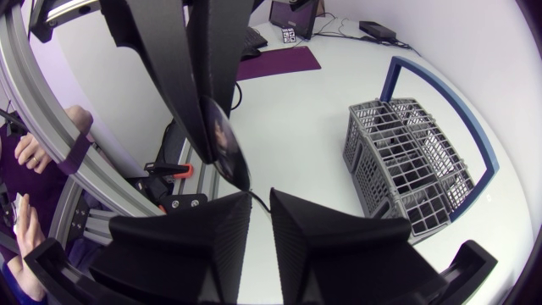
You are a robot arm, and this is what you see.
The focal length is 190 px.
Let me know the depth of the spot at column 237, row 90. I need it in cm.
That's 60.5 cm.
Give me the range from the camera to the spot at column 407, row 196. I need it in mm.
Approximately 164 mm.
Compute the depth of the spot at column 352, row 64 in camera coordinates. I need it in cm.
Maybe 61.3 cm.
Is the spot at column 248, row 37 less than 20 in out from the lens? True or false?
false
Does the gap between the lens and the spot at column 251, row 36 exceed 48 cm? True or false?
true
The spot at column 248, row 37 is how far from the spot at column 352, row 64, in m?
Around 0.595 m.
